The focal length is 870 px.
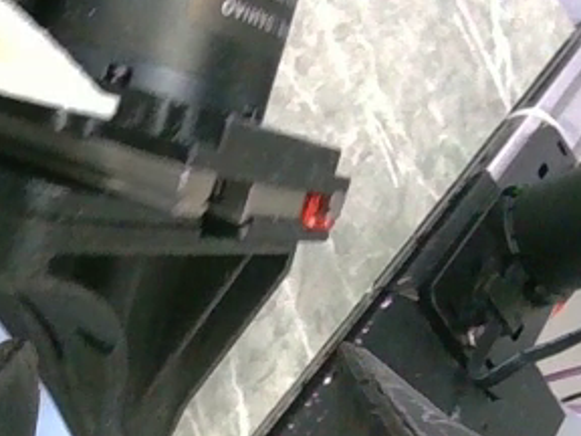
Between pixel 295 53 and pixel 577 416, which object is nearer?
pixel 295 53

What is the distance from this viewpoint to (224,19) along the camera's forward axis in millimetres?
155

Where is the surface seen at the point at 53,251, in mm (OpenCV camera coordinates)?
(-36, 5, 131)

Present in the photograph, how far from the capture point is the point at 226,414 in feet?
1.085

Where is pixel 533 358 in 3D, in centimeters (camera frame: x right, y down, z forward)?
(12.5, 7.3, 46.1)

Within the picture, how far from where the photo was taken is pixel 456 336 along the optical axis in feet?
1.404

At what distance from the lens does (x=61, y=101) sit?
121 mm

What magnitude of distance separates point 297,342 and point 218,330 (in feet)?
0.516

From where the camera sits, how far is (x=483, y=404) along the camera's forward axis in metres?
0.434

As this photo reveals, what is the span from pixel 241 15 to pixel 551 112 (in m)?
0.469

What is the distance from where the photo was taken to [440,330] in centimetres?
42.8

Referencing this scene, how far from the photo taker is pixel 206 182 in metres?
0.132

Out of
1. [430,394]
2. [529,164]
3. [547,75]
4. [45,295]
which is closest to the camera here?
[45,295]

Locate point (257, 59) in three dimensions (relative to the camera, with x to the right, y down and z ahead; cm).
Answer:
(-0.7, -2.9, 16.4)

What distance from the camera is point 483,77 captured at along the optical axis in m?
0.547

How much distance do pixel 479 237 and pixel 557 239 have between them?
3.9cm

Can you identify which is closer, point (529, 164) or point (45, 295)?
point (45, 295)

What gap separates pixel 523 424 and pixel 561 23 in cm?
32.6

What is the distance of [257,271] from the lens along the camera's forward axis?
8.25 inches

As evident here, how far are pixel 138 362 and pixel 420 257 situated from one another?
0.870 feet

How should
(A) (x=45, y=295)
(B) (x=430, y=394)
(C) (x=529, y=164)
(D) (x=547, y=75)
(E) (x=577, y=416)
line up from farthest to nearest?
1. (D) (x=547, y=75)
2. (C) (x=529, y=164)
3. (E) (x=577, y=416)
4. (B) (x=430, y=394)
5. (A) (x=45, y=295)

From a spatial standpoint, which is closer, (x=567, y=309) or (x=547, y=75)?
(x=567, y=309)
